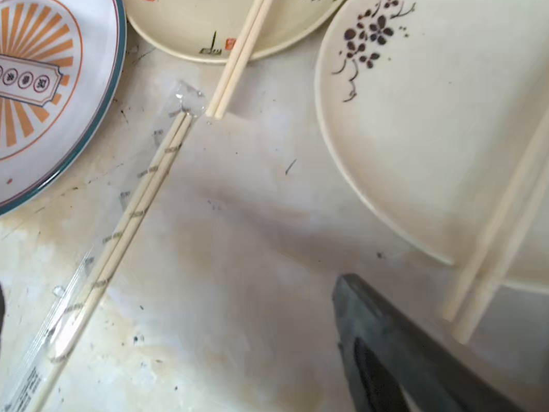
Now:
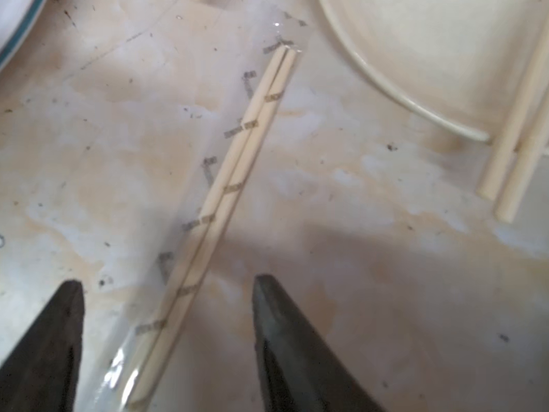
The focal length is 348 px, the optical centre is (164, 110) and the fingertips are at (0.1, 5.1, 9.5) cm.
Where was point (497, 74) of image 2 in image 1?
[473, 203]
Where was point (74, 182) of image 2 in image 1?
[119, 253]
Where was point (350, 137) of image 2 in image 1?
[345, 242]
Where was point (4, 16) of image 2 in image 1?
[81, 114]
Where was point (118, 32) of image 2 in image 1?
[160, 131]
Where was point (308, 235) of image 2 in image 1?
[304, 323]
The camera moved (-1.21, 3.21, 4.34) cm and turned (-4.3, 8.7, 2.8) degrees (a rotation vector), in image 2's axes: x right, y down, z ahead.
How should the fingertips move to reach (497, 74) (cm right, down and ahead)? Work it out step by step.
Same point in image 1: (473, 203)
Lens distortion: small
Corrected for the turn = (473, 203) rotated by (4.3, -8.7, -2.8) degrees = (389, 155)
Shift in x = 389 − 497 = -108 px
Pixels from centre = 389 − 164 = 225 px
Depth = (focal length × move right − pixels from centre × move ahead) / shift = (348 × (-1.21) − 225 × 4.34) / (-108) = (-421.08 − 976.5) / (-108) = -1397.58 / (-108) = 12.9 cm
Right of the camera ≈ 12.4 cm
Down from the camera ≈ -1.2 cm
From the fingertips = (right, down, depth) − fingertips = (12.4, -1.2, 12.9) − (0.1, 5.1, 9.5) = (12.3, -6.3, 3.4) cm
Between the fingers? no
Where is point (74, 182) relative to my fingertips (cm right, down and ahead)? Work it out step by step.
Same point in image 1: (119, 253)
Lens distortion: small, but non-square pixels can throw off triangulation
Depth ≈ 14.9 cm
Right of the camera ≈ -3.9 cm
Down from the camera ≈ 2.9 cm
From the fingertips = (right, down, depth) − fingertips = (-3.9, 2.9, 14.9) − (0.1, 5.1, 9.5) = (-4.0, -2.2, 5.4) cm
Between the fingers? no
